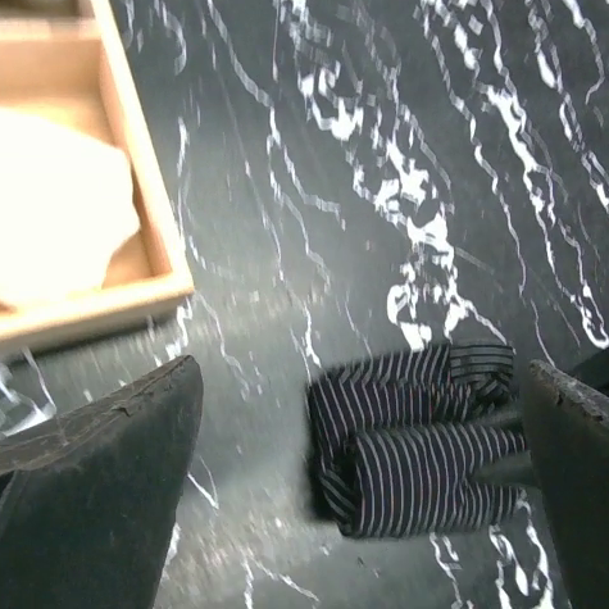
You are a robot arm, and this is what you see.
Estimate the straight-line distance from the gripper tips to the wooden tray at (44, 67). I need it in inches. Tell me briefly.

It's 7.7 in.

Give me the side offset to the black striped underwear, measured from the fingertips. I need it in inches. Tell me briefly.

Around 0.7 in right.

Depth of the black striped underwear from the viewer in inches? Tell me briefly.

Roughly 11.4 in from the viewpoint.

